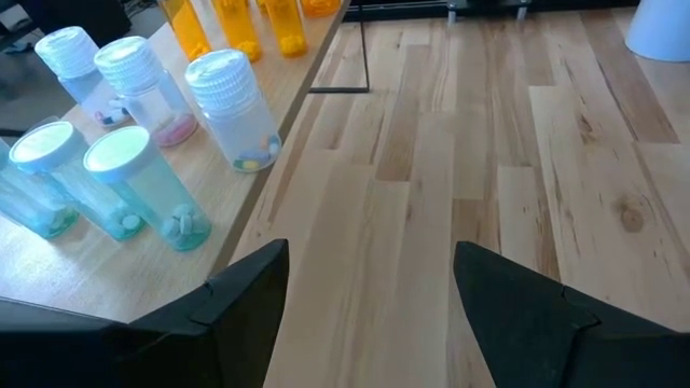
How far do I shift left or right to line up with the white cap at (x=127, y=64)?
=> left by 13.4 cm
How far do I shift left or right to line up with the orange bottle at (x=195, y=44)?
=> left by 14.2 cm
Approach-axis distance from fingertips to the orange bottle at (x=195, y=44), please.
=> approximately 23.0 cm
How should the TCP move vertically in its camera image, up or down, to point straight at the white cap at (x=127, y=64)?
=> up
how far ahead of the gripper tips is the white cap at (x=127, y=64) along its axis
=> approximately 11.1 cm
